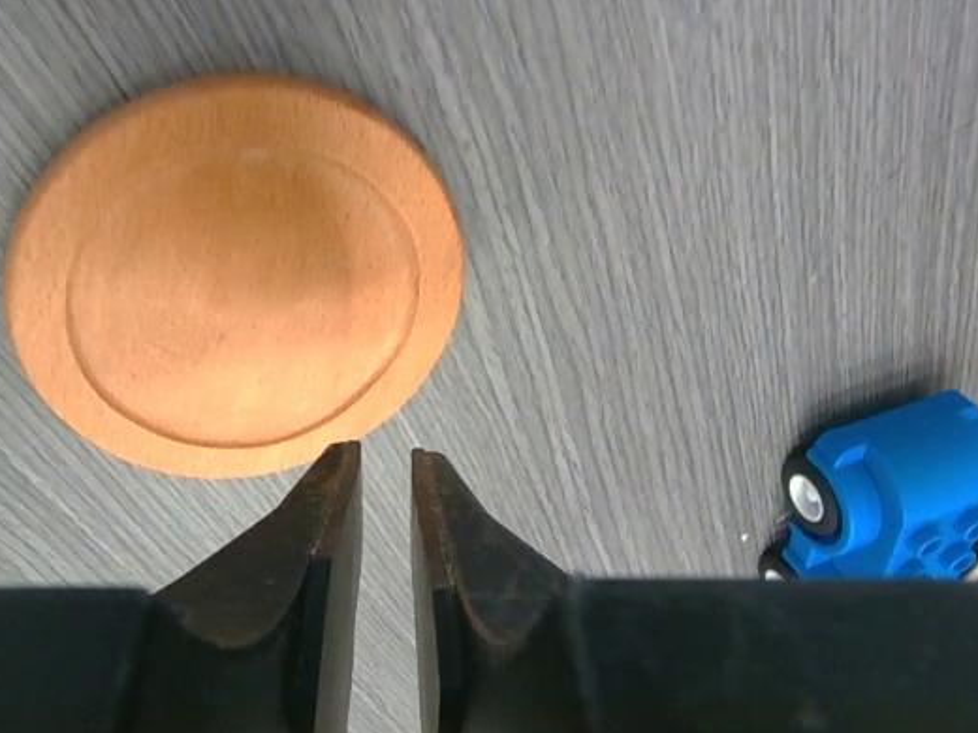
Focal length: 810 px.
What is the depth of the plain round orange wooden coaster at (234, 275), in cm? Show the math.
True size ≈ 8.8 cm
Opposite edges: (15, 348), (451, 203)
Size in pixels = √((451 − 15)² + (348 − 203)²) = 459 px
Depth = focal length × true size / size in pixels = 810 × 8.8 / 459 = 15.5 cm
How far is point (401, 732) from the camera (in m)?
0.285
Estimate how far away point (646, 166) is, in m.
0.179
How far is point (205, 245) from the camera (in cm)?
15.2
